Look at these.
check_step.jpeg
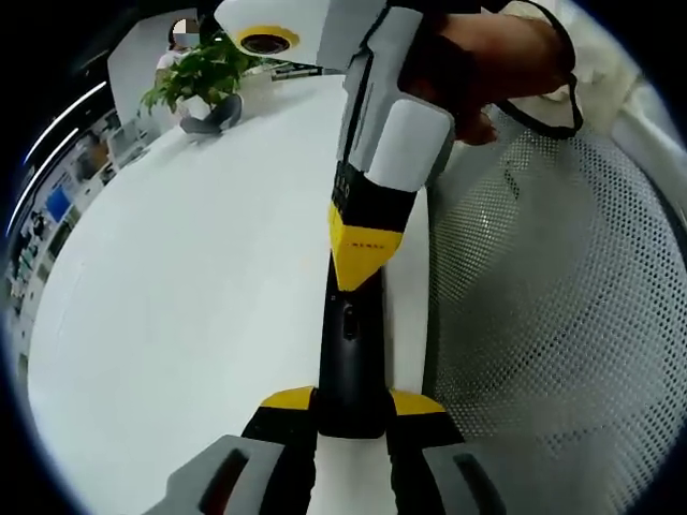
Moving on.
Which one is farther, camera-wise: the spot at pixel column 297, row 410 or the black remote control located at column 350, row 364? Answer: The black remote control located at column 350, row 364.
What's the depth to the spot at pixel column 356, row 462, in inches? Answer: 3.9 in or so.
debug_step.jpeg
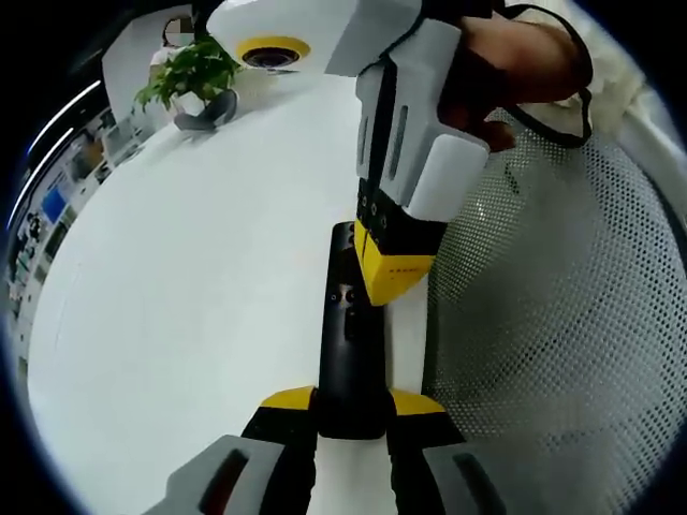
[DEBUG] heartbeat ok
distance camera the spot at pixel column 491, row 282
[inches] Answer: Its depth is about 5.6 in.
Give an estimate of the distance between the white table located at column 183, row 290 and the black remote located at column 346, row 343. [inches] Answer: I get 6.1 in.
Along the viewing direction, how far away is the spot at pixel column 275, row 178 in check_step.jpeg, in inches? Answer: It's 9.9 in away.
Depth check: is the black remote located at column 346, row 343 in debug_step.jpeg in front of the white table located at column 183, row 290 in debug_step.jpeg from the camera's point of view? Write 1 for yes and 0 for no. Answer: 1
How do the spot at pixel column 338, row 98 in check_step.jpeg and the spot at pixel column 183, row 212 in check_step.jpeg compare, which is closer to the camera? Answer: Going with the spot at pixel column 183, row 212 in check_step.jpeg.
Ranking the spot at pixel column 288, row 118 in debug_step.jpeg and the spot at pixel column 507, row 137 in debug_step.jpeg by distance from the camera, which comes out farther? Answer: the spot at pixel column 288, row 118 in debug_step.jpeg
